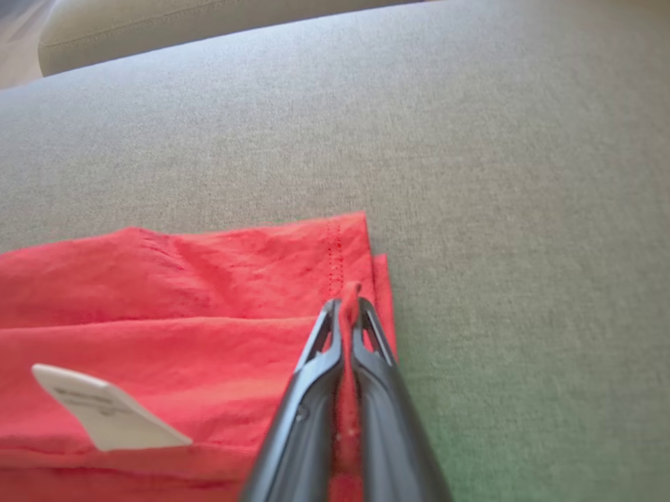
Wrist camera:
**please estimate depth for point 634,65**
21 cm

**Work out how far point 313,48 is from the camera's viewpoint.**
26 cm

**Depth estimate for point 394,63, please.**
23 cm

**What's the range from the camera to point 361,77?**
23 cm

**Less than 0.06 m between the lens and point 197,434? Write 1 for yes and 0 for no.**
0

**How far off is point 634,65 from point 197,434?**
31 cm

